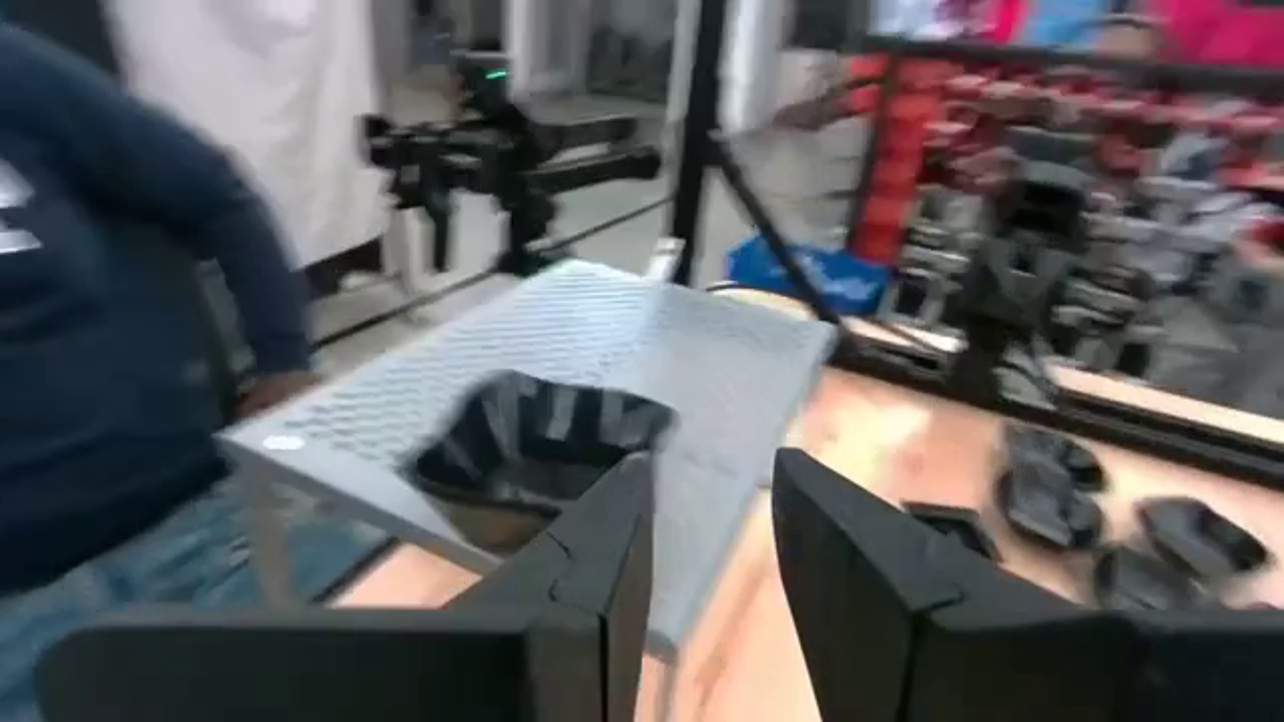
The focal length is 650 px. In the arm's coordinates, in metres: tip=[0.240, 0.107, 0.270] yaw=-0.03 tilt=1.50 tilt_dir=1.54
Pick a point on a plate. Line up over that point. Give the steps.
Plate: at (534, 442)
Going straight down, the gripper lands: below the picture
Error right in the picture ≈ -0.054 m
Error up in the picture ≈ 0.160 m
Picture right, in the arm's axes = (cos(yaw), sin(yaw)) = (cos(-0.03), sin(-0.03)) = (1.000, -0.030)
Picture up, in the arm's axes = (-sin(yaw), cos(yaw)) = (0.030, 1.000)
Move = error right × picture right + error up × picture up = -0.054 × (1.000, -0.030) + 0.160 × (0.030, 1.000) = (-0.049, 0.162) m
Goal = tip + move = (0.240, 0.107) + (-0.049, 0.162) = (0.191, 0.269) m
Distance to move = √((-0.049)² + 0.162²) = 0.169 m
Already lined up (within 0.02 m)? 0.169 ≥ 0.02, so no
